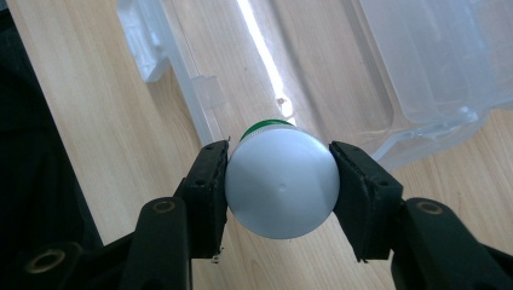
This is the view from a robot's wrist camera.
Q: I'm wondering whether the small bottle is less wide than 0.8 inches. Answer yes or no.
A: no
Q: What is the depth value of the small bottle?
A: It's about 3.4 inches away.
